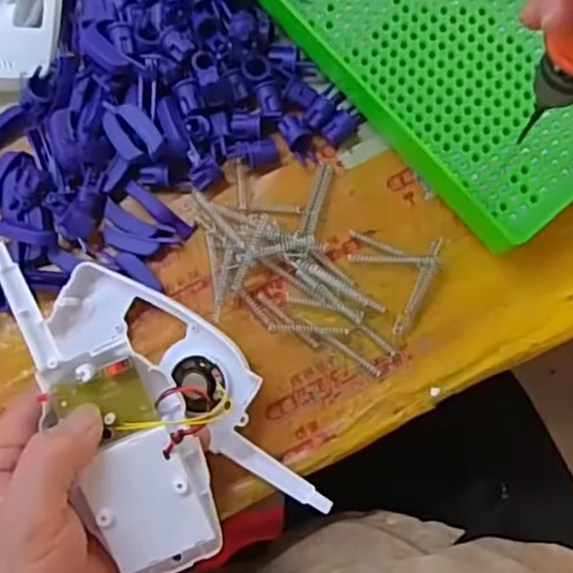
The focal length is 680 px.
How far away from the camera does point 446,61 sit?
0.36 m

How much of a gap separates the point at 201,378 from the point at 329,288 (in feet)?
0.26

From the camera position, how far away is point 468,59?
0.36 meters

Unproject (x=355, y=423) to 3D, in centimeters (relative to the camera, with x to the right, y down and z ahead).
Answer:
(3.4, 7.0, 34.1)

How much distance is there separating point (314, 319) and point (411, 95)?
5.01 inches

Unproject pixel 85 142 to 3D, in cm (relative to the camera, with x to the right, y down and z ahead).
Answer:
(-10.8, -7.6, 36.3)

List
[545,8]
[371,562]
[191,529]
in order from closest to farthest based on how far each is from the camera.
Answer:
[545,8], [191,529], [371,562]

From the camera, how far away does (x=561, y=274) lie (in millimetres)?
358

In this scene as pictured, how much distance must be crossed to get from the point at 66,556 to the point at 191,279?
15.0 centimetres

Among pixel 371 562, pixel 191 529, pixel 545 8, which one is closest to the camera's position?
pixel 545 8

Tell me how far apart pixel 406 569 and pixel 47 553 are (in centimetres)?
16.6

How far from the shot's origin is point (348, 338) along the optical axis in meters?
0.35

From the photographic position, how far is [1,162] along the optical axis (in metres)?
0.36

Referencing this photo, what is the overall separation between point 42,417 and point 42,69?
18.7 cm

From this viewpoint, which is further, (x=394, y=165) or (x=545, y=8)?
(x=394, y=165)

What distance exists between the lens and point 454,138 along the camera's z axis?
357mm

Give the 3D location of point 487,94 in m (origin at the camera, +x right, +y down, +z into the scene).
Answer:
(0.103, -0.098, 0.360)

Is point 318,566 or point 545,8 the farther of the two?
point 318,566

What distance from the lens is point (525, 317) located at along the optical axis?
0.35 metres

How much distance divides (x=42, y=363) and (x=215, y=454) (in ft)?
0.31

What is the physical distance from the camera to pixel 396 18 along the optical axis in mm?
368

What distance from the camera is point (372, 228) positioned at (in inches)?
14.28
